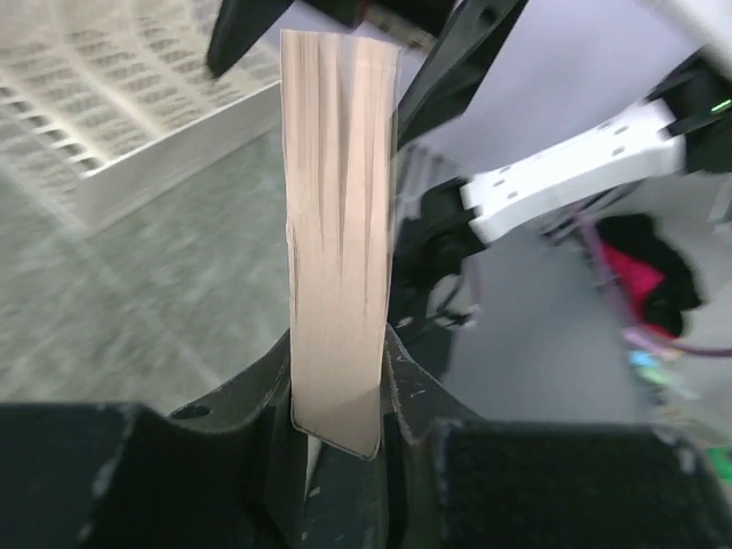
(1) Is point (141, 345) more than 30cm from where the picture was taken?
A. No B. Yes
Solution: B. Yes
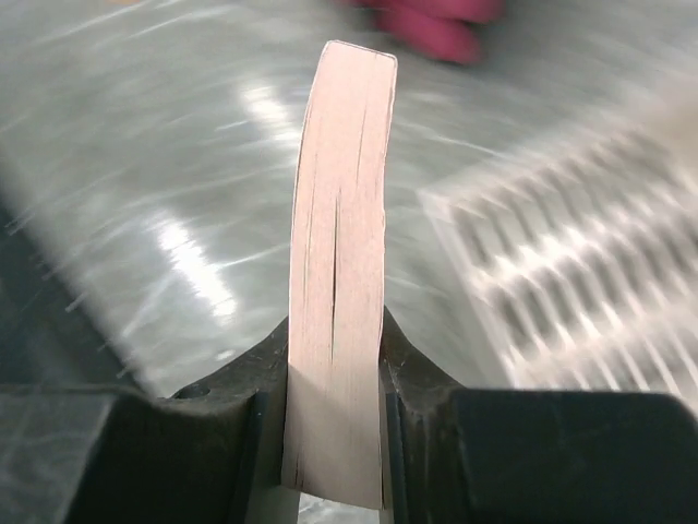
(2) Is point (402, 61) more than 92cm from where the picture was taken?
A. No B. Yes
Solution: A. No
